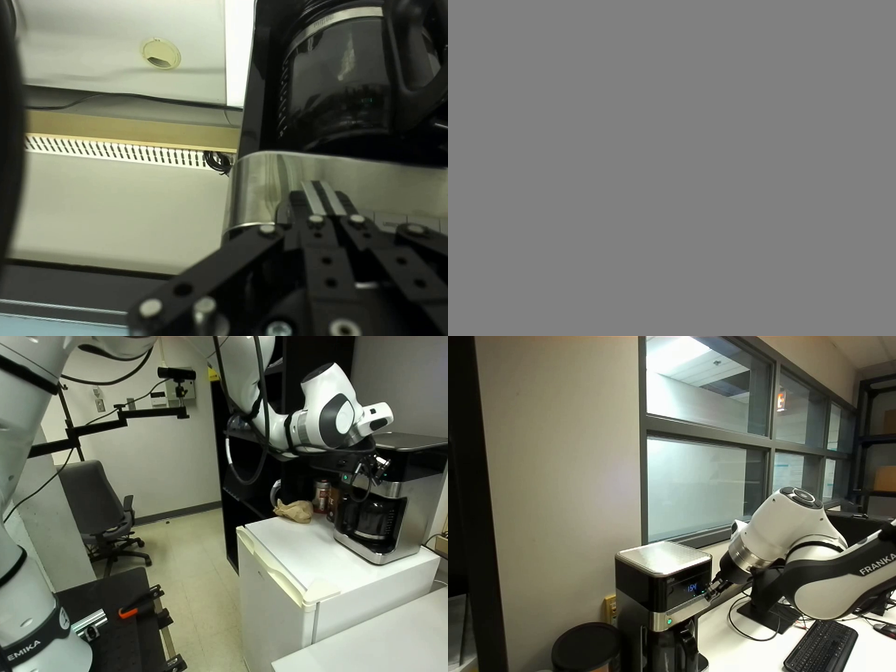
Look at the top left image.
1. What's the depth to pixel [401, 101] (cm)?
about 22.0 centimetres
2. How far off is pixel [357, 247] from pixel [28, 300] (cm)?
about 58.0 centimetres
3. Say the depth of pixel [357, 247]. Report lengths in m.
about 0.111 metres
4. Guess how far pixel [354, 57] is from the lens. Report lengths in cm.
about 26.4 centimetres
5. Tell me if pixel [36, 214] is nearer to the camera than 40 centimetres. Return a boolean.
false
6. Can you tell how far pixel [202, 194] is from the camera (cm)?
about 63.6 centimetres
